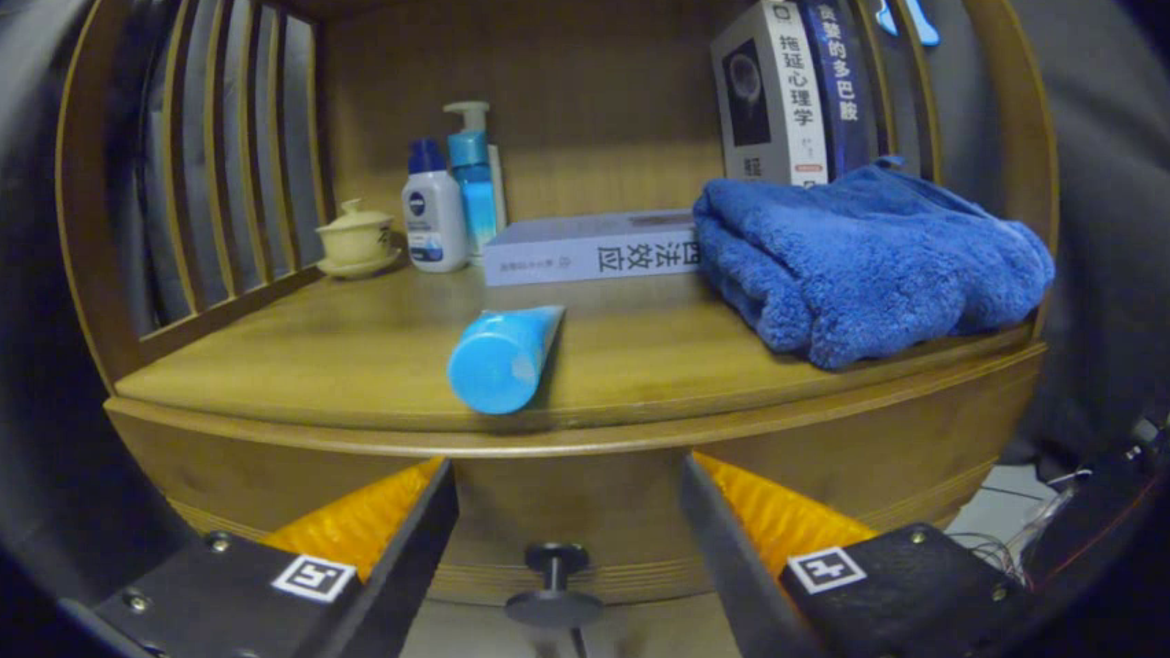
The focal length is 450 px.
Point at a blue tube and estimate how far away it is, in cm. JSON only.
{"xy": [497, 355], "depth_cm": 14.5}
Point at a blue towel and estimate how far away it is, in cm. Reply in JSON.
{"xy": [864, 265], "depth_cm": 14.8}
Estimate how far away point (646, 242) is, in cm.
33.3
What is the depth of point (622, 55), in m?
0.449
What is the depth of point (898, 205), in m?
0.229
